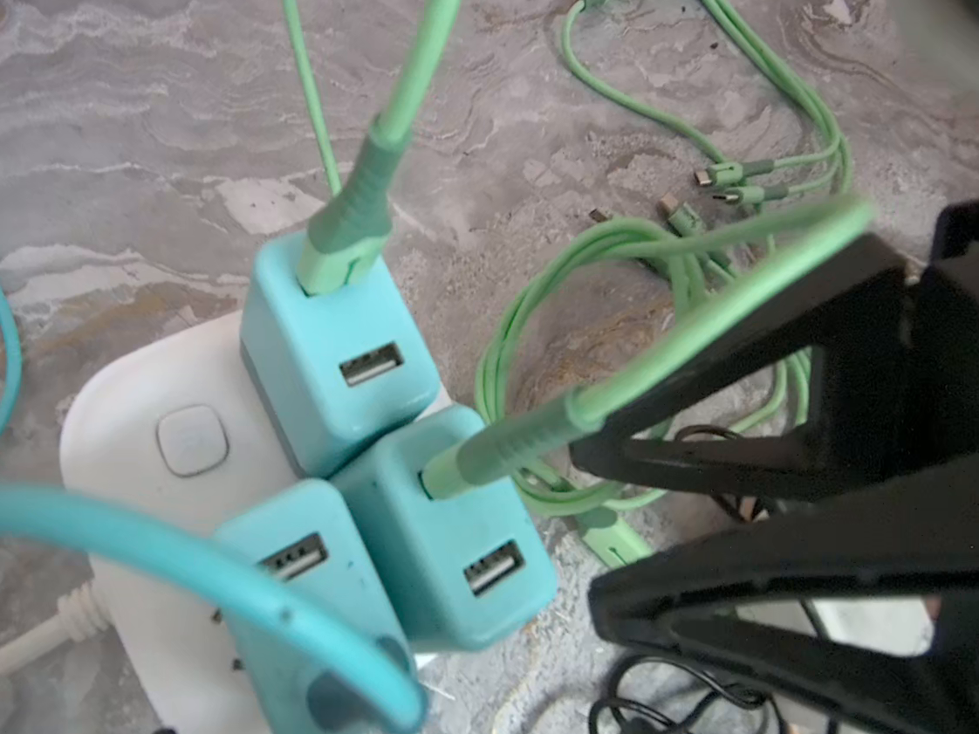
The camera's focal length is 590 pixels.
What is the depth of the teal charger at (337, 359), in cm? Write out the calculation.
True span ≈ 4.0 cm
Opposite edges: (278, 237), (376, 437)
Apparent span = √((376 − 278)² + (437 − 237)²) = 223 px
Depth = focal length × true span / apparent span = 590 × 4.0 / 223 = 10.6 cm
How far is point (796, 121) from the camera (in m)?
0.299
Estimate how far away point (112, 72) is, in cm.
19.4
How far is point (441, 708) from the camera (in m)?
0.175
